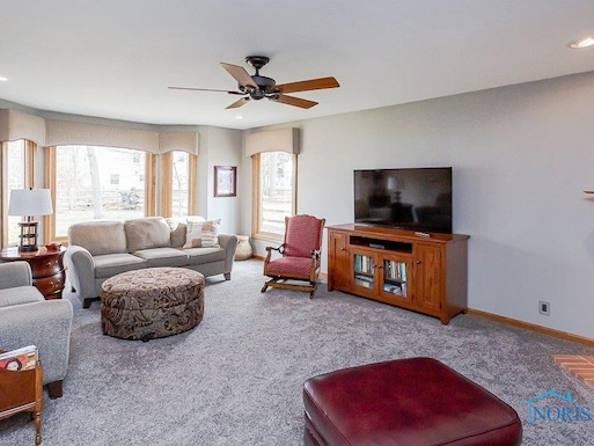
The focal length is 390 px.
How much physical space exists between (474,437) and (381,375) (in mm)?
466

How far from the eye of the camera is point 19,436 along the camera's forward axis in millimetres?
1993

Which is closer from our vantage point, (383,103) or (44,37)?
(44,37)

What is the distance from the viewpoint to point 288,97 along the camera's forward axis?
10.7 ft

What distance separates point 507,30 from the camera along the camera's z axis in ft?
8.26

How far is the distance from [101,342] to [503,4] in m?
3.69

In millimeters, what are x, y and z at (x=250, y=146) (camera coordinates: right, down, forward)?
(-803, -1313, 6647)

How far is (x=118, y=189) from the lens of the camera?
20.1 ft

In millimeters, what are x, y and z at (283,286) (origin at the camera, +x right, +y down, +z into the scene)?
(-180, 801, 4883)

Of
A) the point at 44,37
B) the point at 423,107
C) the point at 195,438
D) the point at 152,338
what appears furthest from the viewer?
the point at 423,107

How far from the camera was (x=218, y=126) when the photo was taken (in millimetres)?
6552

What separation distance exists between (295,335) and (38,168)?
4291 mm

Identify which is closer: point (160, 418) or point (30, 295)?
point (160, 418)

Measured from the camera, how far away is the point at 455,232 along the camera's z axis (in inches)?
171

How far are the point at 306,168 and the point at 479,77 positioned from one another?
286cm

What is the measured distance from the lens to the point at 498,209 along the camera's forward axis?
4002mm

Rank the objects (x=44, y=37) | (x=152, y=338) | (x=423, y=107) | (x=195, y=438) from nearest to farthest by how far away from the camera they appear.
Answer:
(x=195, y=438) → (x=44, y=37) → (x=152, y=338) → (x=423, y=107)

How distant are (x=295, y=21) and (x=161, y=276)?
2523 millimetres

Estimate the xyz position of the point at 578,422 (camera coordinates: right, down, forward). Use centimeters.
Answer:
(162, 115, 232)

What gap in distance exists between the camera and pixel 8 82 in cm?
378

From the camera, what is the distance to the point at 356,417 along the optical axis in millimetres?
1542

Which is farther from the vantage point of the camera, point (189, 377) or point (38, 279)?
point (38, 279)

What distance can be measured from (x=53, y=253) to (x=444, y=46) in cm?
392
